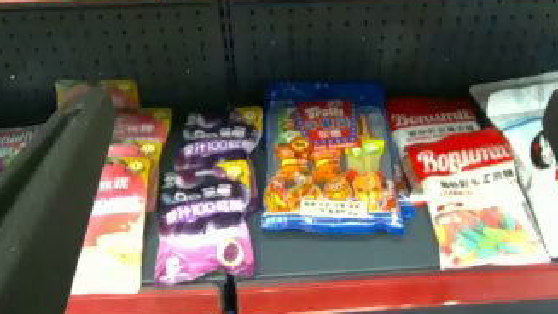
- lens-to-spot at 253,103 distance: 0.82 m
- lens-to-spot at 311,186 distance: 0.66 m
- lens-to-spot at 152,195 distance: 0.70 m
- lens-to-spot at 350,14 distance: 0.72 m
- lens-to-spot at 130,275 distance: 0.63 m
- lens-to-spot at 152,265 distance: 0.63 m
